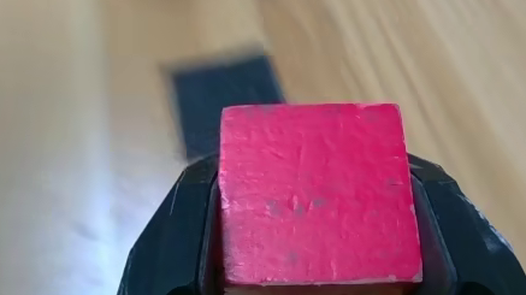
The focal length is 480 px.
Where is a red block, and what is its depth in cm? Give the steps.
Pixel: (320, 235)
Opposite edges: (222, 211), (412, 202)
Apparent size = √((412 − 222)² + (211 − 202)²) = 190 px
Actual size ≈ 4.1 cm
Distance from the camera = focal length × actual size ÷ apparent size = 480 × 4.1 ÷ 190 = 10.4 cm
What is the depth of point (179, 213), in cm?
9.6
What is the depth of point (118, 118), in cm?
20.7
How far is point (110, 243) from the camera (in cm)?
17.9
